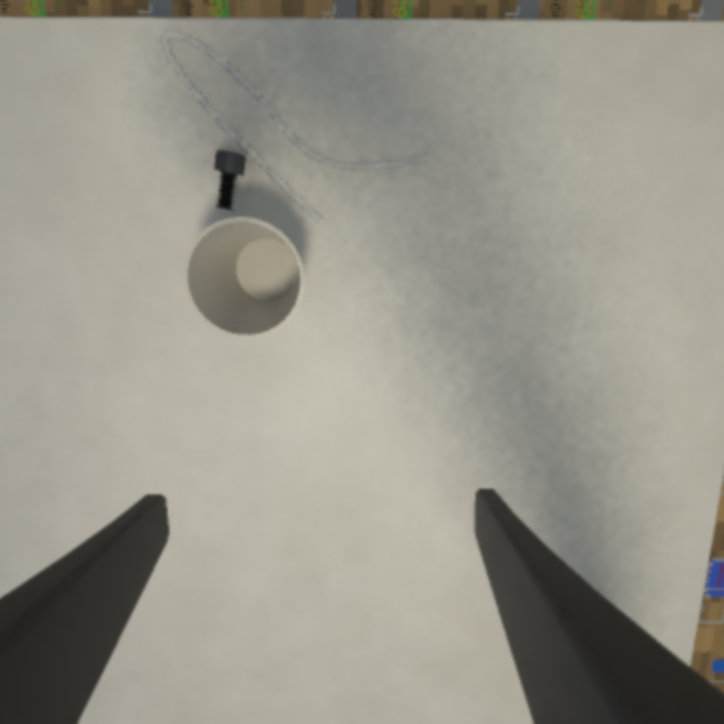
Relative to the jaws, the side-to-side position of the bolt is 9.8 cm left.
Horizontally, the cup is offset from the gripper to the left.
The approach-axis offset between the TCP and the bolt is 35.5 cm.
Getting the TCP in line with the spot at 385,95 takes 3.1 cm right and 17.6 cm up.
In the gripper's frame, the bolt sits relative to its pointing line, up or down, at 11.3 cm up.
Seen from the wrist camera, the spot at 212,502 is offset from the fingertips by 13.6 cm left.
